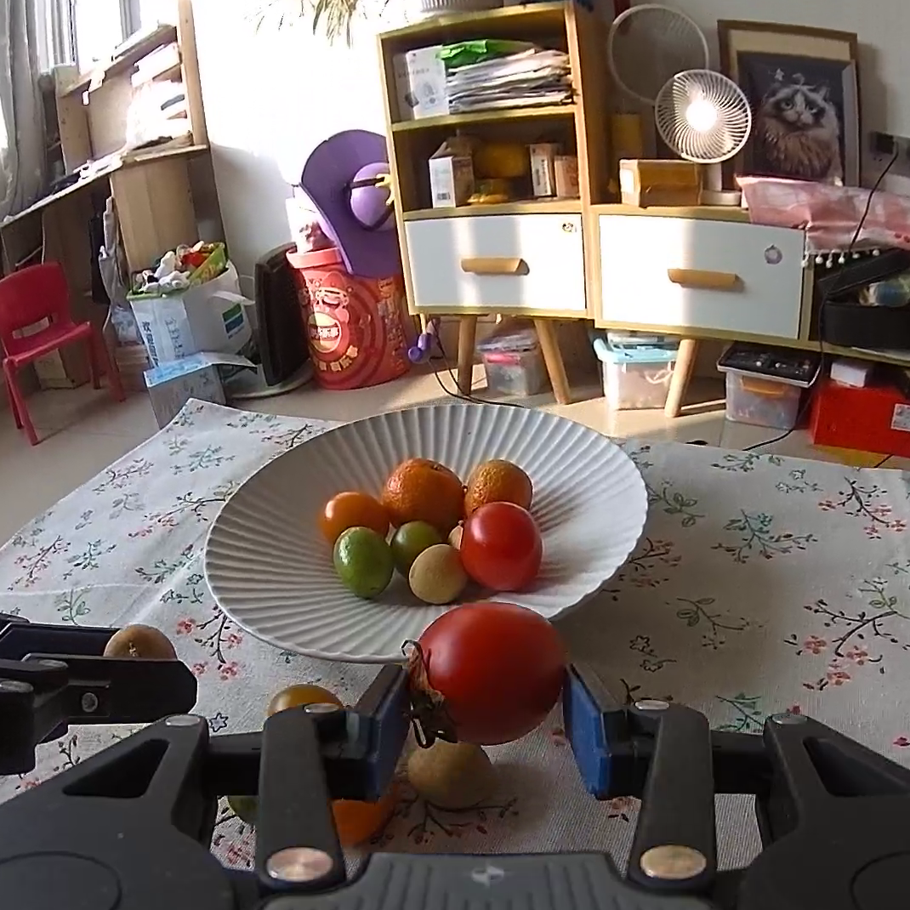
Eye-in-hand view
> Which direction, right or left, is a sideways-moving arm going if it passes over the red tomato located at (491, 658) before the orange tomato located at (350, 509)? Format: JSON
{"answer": "left"}
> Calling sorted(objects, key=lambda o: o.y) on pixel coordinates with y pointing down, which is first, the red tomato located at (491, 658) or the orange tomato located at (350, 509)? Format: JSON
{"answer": "the orange tomato"}
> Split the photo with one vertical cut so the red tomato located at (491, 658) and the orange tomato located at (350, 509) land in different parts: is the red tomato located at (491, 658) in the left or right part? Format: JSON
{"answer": "right"}
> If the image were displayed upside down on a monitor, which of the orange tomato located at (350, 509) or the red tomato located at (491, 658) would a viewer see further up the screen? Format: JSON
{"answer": "the red tomato"}
